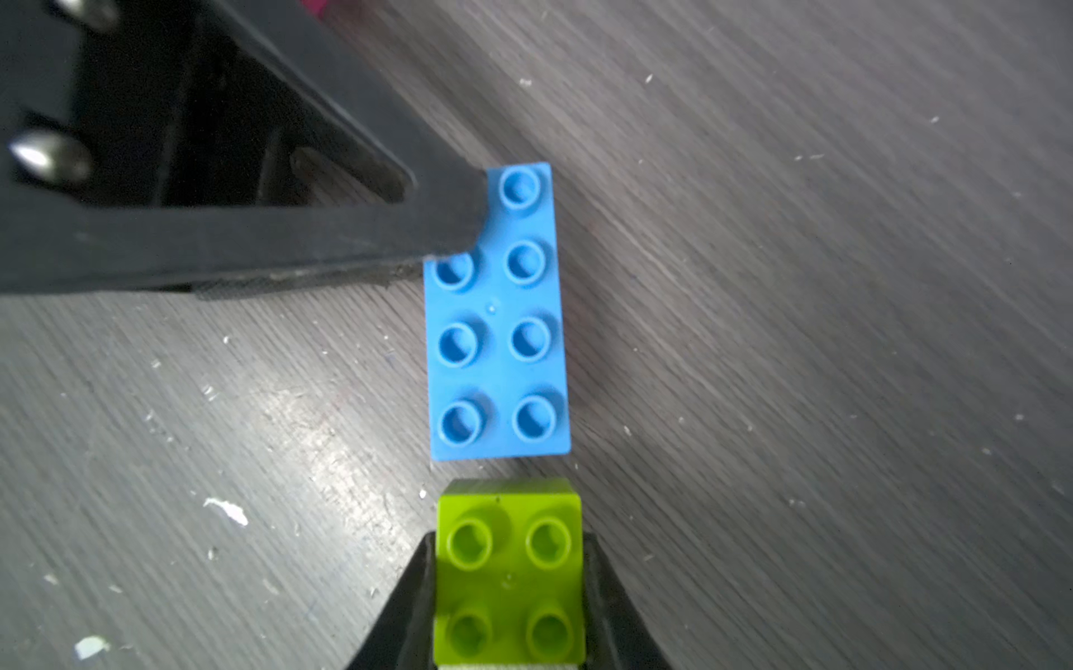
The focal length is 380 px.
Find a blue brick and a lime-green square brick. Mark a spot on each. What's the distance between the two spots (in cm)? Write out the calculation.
Blue brick: pixel (493, 310), depth ≈ 8.9 cm
Lime-green square brick: pixel (508, 524), depth ≈ 8.2 cm
Gap in the image plane ≈ 4.4 cm
Depth gap = 8.9 − 8.2 = 0.7 cm
Straight-line distance = √(gap in the image plane² + depth gap²) = √(4.4² + 0.7²) = 4.5 cm
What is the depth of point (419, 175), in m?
0.075
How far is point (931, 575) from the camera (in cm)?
11.0
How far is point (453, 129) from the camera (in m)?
0.130
